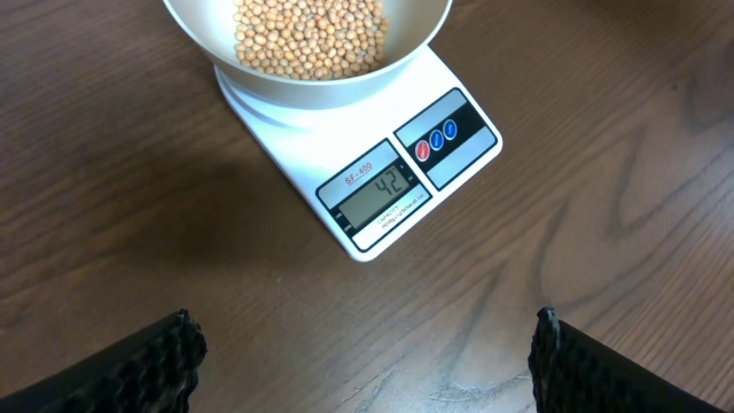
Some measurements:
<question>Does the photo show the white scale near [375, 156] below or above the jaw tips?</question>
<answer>above</answer>
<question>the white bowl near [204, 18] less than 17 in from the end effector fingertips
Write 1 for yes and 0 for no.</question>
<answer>1</answer>
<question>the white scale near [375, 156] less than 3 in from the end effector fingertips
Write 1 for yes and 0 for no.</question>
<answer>0</answer>
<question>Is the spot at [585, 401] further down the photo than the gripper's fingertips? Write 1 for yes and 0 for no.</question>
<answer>1</answer>
